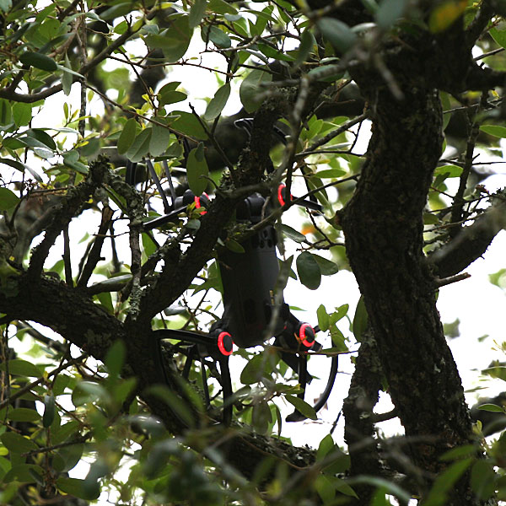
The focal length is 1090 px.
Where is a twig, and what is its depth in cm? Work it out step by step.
Position in the image: (96, 247)
Edges: (82, 287), (110, 207)
Span in pixels = √((110 - 82)² + (287 - 207)²) = 85 px
Actual span ≈ 10.8 cm
Depth = focal length · actual span / span in pixels = 1090 · 10.8 / 85 = 138.5 cm
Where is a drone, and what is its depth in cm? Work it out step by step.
Position in the image: (242, 298)
Edges: (237, 121), (287, 419)
Span in pixels = √((287 - 237)² + (419 - 121)²) = 302 px
Actual span ≈ 37.0 cm
Depth = focal length · actual span / span in pixels = 1090 · 37.0 / 302 = 133.5 cm
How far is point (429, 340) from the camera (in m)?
1.201
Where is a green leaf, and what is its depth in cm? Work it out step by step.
Position in the image: (197, 170)
Edges: (197, 196), (199, 142)
Span in pixels = √((199 - 197)² + (196 - 142)²) = 54 px
Actual span ≈ 6.1 cm
Depth = focal length · actual span / span in pixels = 1090 · 6.1 / 54 = 123.1 cm
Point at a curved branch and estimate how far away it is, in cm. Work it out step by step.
Position in the image: (66, 215)
Edges: (28, 275), (103, 159)
Span in pixels = √((103 - 28)² + (275 - 159)²) = 138 px
Actual span ≈ 16.7 cm
Depth = focal length · actual span / span in pixels = 1090 · 16.7 / 138 = 131.9 cm
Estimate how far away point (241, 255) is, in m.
1.344
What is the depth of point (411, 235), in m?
1.145
